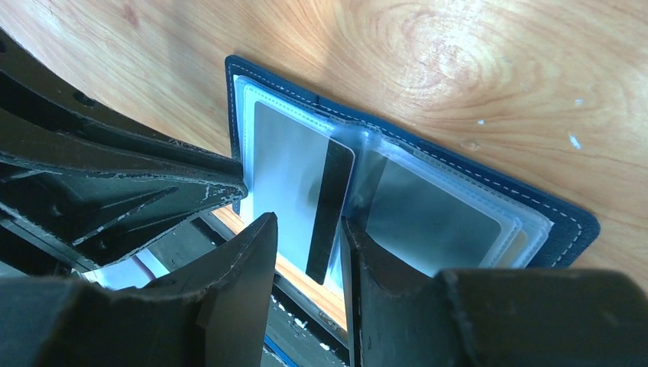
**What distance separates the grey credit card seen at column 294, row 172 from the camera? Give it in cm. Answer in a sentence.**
The range from the camera to the grey credit card seen at column 294, row 172 is 15.5 centimetres.

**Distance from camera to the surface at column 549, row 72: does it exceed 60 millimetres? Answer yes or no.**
Yes

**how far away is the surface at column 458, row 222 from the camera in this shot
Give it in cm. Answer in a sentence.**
Looking through the camera, the surface at column 458, row 222 is about 11.6 centimetres away.

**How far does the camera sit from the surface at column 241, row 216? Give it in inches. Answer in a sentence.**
The distance between the lens and the surface at column 241, row 216 is 8.2 inches.

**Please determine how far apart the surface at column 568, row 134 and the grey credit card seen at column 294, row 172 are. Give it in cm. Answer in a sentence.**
The distance separating the surface at column 568, row 134 and the grey credit card seen at column 294, row 172 is roughly 10.4 centimetres.

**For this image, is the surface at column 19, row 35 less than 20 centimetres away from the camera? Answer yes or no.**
No

